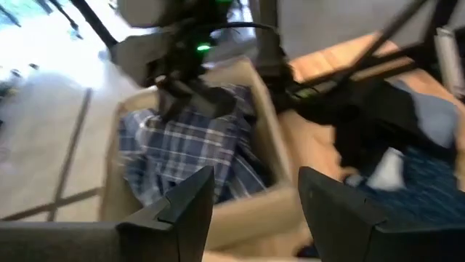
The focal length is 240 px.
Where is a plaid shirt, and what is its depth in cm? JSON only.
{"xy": [167, 150], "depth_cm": 36.8}
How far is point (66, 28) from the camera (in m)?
3.54
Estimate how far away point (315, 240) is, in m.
0.09
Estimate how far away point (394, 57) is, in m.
0.61
